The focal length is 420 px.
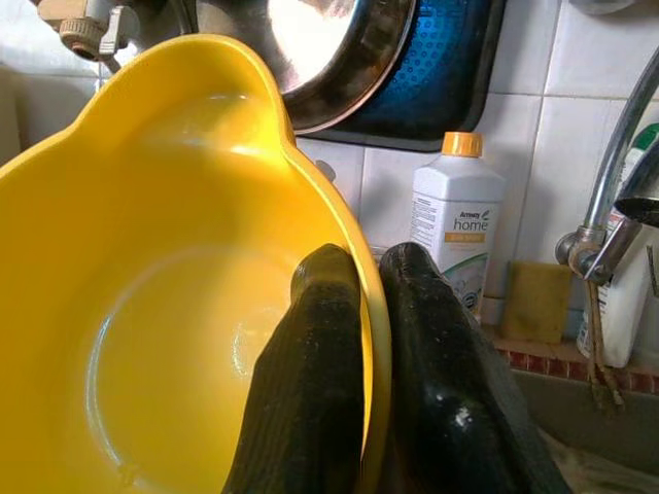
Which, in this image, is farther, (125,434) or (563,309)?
(563,309)

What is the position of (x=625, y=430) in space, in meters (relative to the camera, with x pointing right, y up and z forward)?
(0.294, -0.187, 0.408)

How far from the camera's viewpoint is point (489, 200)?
0.405 metres

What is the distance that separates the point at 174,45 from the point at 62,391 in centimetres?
11.8

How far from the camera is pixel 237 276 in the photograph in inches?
5.62

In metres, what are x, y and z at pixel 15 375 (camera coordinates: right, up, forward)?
(-0.101, -0.043, 0.134)

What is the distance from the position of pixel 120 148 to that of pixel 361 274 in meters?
0.104

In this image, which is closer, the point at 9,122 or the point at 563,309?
the point at 563,309

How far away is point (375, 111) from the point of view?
0.445 meters

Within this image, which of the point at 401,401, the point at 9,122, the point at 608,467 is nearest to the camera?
the point at 401,401

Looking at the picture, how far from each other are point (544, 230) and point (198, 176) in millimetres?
440

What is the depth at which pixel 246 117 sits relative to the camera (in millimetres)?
129

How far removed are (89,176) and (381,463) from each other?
12.6 cm

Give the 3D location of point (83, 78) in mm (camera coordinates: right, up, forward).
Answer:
(-345, 230, 583)

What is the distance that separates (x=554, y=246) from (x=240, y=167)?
0.445 m

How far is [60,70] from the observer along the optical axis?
589 mm

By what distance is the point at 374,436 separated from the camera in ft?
0.216

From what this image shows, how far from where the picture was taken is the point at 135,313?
147mm

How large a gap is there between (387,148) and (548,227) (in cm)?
20.5

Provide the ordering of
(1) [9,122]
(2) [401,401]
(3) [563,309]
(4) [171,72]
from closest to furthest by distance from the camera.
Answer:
(2) [401,401], (4) [171,72], (3) [563,309], (1) [9,122]

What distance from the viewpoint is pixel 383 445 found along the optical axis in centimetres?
6.5

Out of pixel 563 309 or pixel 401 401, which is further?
pixel 563 309

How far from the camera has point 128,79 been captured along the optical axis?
121 mm
